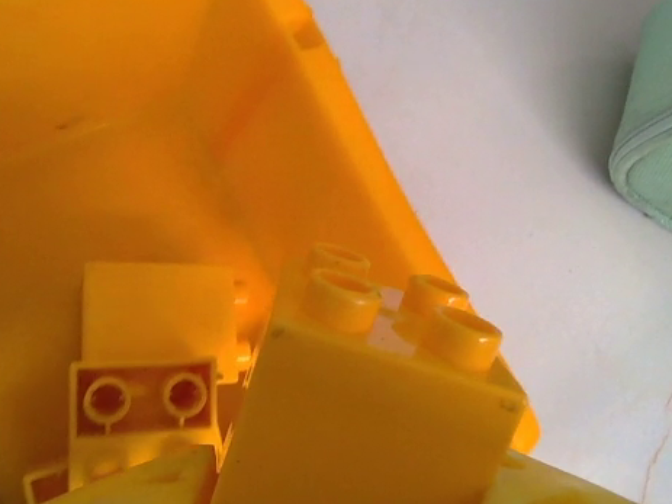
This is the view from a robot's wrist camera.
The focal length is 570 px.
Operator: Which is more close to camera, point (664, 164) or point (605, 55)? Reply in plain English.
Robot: It looks like point (664, 164) is nearer.
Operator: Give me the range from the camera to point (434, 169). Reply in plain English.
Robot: 23.0 cm or so.
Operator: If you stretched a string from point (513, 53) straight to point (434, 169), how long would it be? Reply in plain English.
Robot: About 7.7 cm apart.
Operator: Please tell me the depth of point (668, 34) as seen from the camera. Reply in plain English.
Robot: 24.0 cm, roughly.
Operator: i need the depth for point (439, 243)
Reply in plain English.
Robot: Estimated at 22.4 cm.
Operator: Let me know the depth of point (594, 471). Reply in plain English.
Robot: Depth: 23.2 cm.
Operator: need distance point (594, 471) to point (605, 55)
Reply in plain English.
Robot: Best guess: 19.6 cm.
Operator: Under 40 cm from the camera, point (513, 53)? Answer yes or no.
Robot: yes
